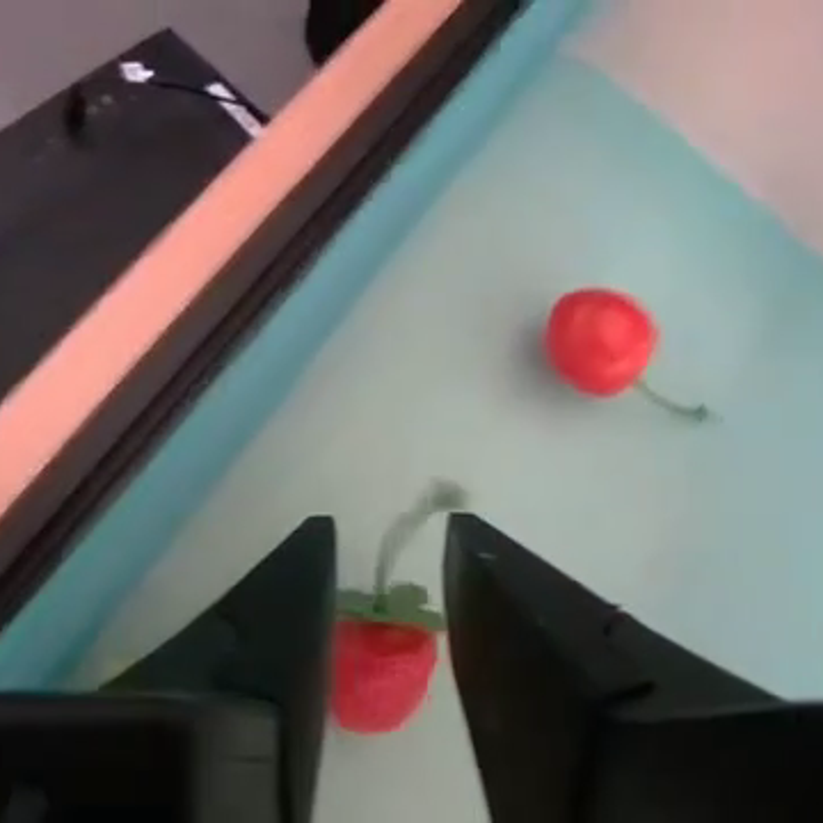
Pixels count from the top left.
Q1. The red cherry at pixel (600,339) won't move. To reach it, does the little red strawberry at pixel (373,670) go up or down in the image?
A1. up

Q2. Based on this photo, does the end effector appear left of the red cherry at pixel (600,339)? (Y/N)
A2. Y

Q3. Which way across the photo must the red cherry at pixel (600,339) be dragged so that it reaches the little red strawberry at pixel (373,670)? Answer right or left.
A3. left

